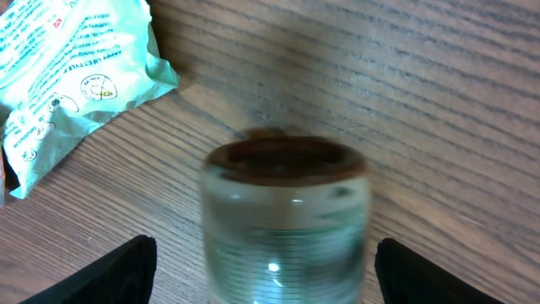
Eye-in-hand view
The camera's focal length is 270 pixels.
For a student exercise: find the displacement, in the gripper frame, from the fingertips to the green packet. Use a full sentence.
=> In the end effector's own frame, reaching the green packet takes a move of 7 cm left, 6 cm up and 4 cm forward.
